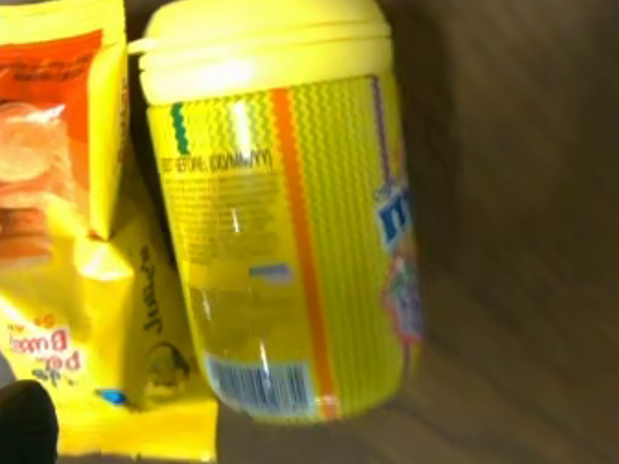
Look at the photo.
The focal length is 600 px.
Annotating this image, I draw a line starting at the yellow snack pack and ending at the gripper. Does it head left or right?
Right
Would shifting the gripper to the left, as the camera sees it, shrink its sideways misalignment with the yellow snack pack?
Yes
